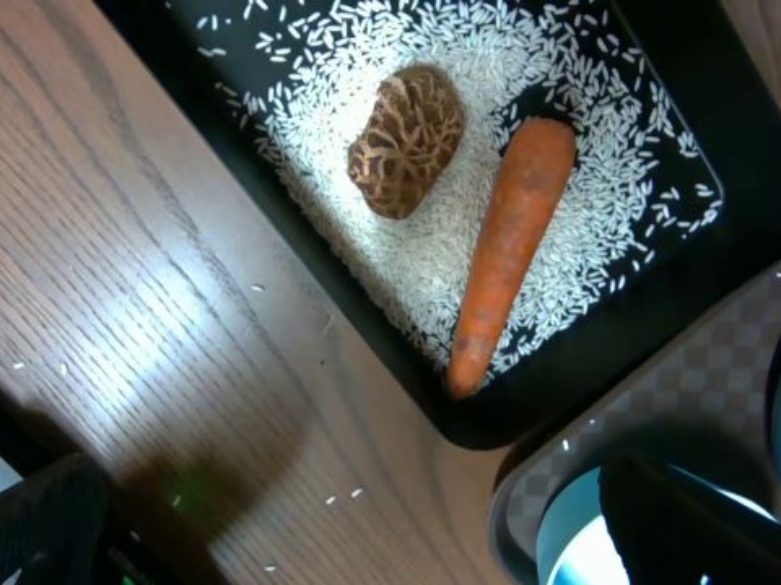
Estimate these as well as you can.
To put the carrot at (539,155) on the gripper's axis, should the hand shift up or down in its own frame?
up
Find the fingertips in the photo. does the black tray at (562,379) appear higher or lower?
higher
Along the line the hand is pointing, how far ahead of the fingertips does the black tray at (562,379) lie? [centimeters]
14.4 centimeters
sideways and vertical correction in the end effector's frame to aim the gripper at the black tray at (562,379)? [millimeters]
103 millimeters to the right, 80 millimeters down
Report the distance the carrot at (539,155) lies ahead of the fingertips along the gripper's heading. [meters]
0.153 meters
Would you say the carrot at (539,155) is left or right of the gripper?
right
